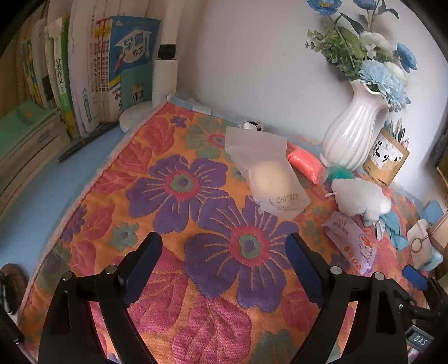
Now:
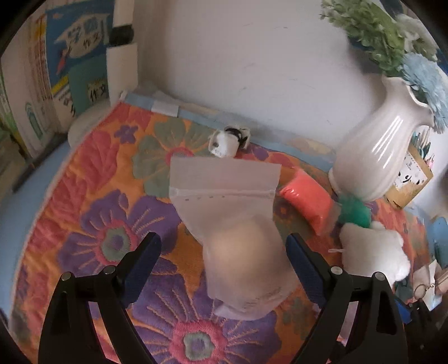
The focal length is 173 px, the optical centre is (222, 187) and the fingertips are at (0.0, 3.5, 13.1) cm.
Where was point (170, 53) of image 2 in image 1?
[200, 69]
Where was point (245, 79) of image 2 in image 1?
[256, 91]
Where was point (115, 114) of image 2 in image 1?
[165, 109]
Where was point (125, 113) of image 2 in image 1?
[172, 109]
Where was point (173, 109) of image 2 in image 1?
[207, 110]
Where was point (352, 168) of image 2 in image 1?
[334, 145]
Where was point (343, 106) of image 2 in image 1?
[327, 108]
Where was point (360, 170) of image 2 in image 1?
[339, 145]
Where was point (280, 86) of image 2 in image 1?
[281, 96]
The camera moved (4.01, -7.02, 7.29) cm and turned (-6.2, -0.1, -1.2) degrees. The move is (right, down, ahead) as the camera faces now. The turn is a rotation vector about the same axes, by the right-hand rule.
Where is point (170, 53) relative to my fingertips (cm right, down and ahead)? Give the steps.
Same point in image 1: (200, 69)
Lens distortion: too large to triangulate
Estimated depth: about 20.1 cm
Right of the camera: about -8.2 cm
Down from the camera: about -21.0 cm
Offset = (right, down, depth) - fingertips = (-8.2, -21.0, 20.1) - (0.0, 3.5, 13.1) = (-8.2, -24.5, 7.0) cm
Is that point where the fingertips would close? no
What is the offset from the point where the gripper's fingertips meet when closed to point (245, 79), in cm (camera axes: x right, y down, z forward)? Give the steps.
Same point in image 1: (256, 91)
Lens distortion: too large to triangulate
Estimated depth: about 21.9 cm
Right of the camera: about 3.5 cm
Down from the camera: about -16.1 cm
Offset = (right, down, depth) - fingertips = (3.5, -16.1, 21.9) - (0.0, 3.5, 13.1) = (3.5, -19.6, 8.8) cm
Is that point where the fingertips would close? no
